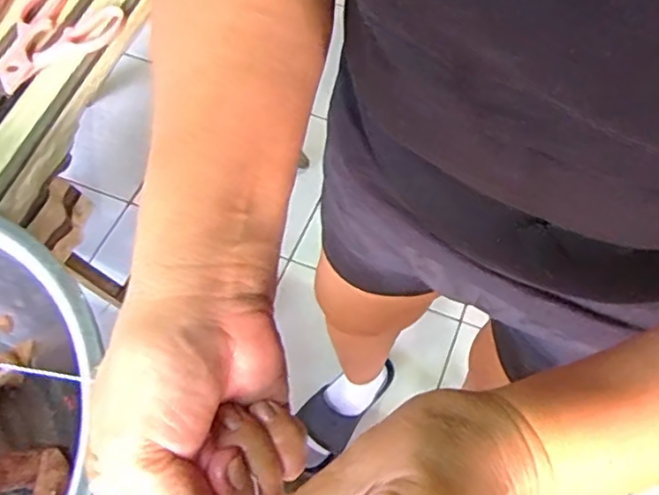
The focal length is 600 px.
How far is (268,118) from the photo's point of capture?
277 mm

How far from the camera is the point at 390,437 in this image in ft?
0.69

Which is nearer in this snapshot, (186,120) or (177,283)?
(177,283)

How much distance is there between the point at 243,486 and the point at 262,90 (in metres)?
0.17

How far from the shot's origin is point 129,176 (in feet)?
4.62

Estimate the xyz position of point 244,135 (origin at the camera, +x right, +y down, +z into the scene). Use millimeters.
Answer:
(-36, -49, 268)

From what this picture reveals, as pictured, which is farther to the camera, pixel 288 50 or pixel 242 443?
pixel 288 50

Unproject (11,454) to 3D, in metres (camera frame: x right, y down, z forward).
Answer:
(-0.240, 0.158, 0.479)

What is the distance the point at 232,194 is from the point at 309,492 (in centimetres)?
12.5

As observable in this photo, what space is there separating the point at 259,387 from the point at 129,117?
1.24 meters

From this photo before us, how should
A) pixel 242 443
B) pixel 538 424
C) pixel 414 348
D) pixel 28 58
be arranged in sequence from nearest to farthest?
pixel 538 424, pixel 242 443, pixel 28 58, pixel 414 348

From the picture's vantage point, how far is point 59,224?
63.3 centimetres

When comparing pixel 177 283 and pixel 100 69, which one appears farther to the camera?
pixel 100 69

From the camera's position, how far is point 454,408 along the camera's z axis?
0.22 metres

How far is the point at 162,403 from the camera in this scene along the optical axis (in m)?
0.22

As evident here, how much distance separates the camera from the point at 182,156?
0.26 meters

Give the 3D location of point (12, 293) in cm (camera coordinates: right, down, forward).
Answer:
(-26.5, 3.9, 53.4)

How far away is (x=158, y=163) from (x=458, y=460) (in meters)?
0.17

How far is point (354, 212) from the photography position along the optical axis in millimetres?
514

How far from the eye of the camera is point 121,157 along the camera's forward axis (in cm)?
138.5

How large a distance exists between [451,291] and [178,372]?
321 millimetres

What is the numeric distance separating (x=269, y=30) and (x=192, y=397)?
168 millimetres

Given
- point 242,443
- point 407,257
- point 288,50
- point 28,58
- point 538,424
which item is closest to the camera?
point 538,424
